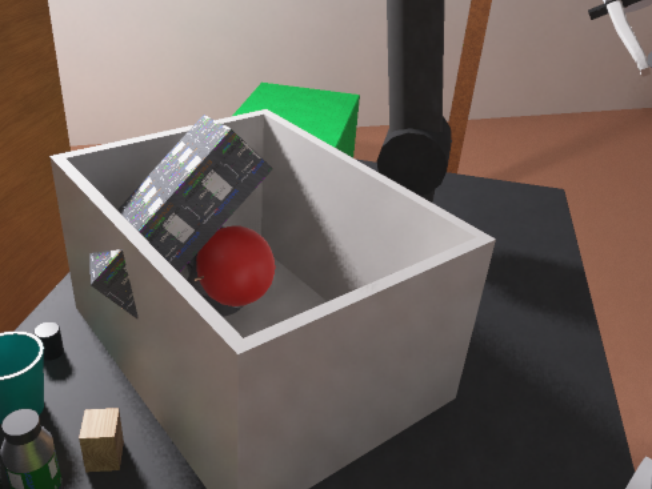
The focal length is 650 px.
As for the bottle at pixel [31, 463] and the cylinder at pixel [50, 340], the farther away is the cylinder.
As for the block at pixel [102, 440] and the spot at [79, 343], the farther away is the spot at [79, 343].
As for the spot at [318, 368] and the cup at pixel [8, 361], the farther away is the cup at pixel [8, 361].
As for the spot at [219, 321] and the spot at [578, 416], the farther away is the spot at [578, 416].
